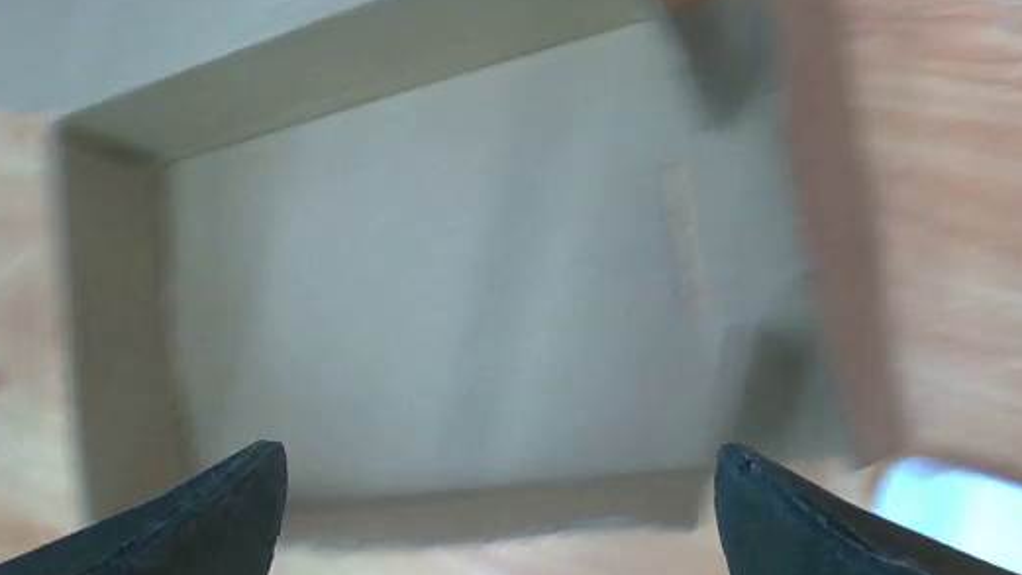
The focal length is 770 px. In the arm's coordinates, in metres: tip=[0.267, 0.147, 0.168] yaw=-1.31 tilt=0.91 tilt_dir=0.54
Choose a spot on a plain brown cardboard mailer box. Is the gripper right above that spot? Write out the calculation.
Plain brown cardboard mailer box: at (407, 210)
Where the gripper would land: (622, 405)
Offset right in the picture ≈ -0.094 m
Offset up in the picture ≈ 0.082 m
Picture right, in the arm's axes = (cos(yaw), sin(yaw)) = (cos(-1.31), sin(-1.31)) = (0.258, -0.966)
Picture up, in the arm's axes = (-sin(yaw), cos(yaw)) = (0.966, 0.258)
Move = offset right × picture right + offset up × picture up = -0.094 × (0.258, -0.966) + 0.082 × (0.966, 0.258) = (0.055, 0.112) m
New position = tip + move = (0.267, 0.147) + (0.055, 0.112) = (0.322, 0.259) m
Length of the move = √(0.055² + 0.112²) = 0.125 m
Lined up (within 0.02 m)? 0.125 ≥ 0.02, so no
